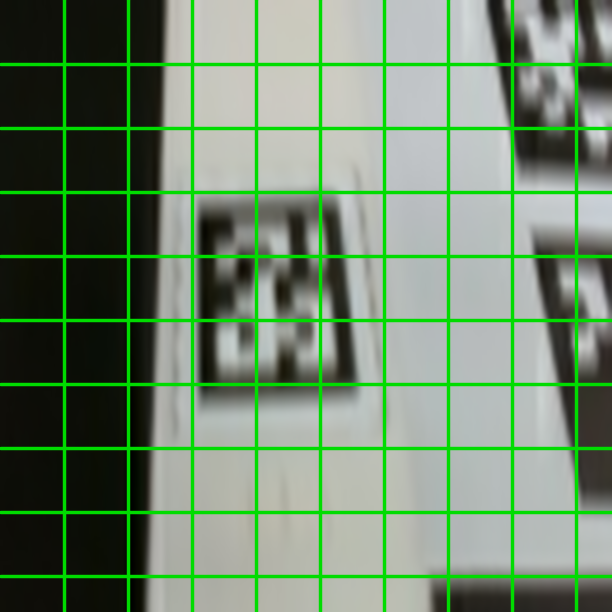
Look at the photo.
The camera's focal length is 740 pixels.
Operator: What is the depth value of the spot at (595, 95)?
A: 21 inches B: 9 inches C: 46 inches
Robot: B
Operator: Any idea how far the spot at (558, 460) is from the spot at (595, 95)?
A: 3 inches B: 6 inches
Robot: A
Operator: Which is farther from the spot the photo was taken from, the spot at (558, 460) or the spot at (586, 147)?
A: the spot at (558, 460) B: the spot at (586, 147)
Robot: B
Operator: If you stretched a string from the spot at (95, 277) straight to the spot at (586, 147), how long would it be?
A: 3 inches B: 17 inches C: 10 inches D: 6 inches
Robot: D
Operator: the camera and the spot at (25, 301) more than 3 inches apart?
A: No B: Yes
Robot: B
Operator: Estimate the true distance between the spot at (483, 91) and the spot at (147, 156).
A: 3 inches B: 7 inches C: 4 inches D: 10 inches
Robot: C
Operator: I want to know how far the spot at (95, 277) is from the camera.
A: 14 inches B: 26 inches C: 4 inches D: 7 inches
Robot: D
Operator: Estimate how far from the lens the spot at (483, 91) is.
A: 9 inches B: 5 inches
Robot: A
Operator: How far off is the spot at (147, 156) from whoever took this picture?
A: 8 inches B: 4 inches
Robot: A
